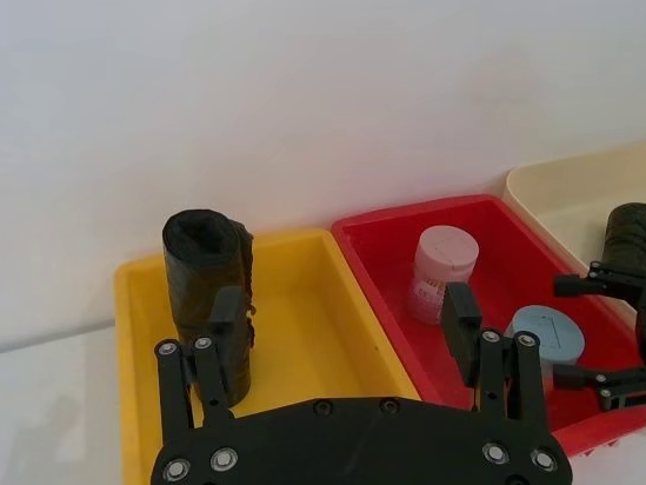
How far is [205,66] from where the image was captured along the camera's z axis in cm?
30.1

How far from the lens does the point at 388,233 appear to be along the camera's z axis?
1.512 feet

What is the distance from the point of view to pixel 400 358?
32.5 centimetres

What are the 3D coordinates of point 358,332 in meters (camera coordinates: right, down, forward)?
(0.028, 0.071, 0.365)

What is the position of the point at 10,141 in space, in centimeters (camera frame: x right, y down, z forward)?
(-19.2, -6.2, 28.7)

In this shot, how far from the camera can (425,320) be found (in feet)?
1.442

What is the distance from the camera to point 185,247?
10.17 inches

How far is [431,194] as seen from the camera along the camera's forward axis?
1.568ft

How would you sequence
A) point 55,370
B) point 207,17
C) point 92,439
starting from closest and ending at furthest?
point 207,17, point 92,439, point 55,370

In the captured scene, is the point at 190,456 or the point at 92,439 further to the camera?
the point at 92,439

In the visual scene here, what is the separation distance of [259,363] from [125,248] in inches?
5.69

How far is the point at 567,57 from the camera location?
0.439m

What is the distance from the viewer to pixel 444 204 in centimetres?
47.7

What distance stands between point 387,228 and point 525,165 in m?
0.186

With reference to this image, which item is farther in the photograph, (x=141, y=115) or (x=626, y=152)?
(x=626, y=152)

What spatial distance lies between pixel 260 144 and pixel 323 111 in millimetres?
54

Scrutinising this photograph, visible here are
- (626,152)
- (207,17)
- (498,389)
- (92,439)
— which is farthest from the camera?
(626,152)

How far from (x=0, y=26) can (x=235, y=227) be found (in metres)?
0.158

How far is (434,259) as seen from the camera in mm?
389

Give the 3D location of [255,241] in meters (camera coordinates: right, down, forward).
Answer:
(-0.058, 0.000, 0.407)

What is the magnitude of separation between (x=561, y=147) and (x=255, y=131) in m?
0.366

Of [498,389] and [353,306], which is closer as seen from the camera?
[498,389]

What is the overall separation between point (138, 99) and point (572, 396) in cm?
39.0
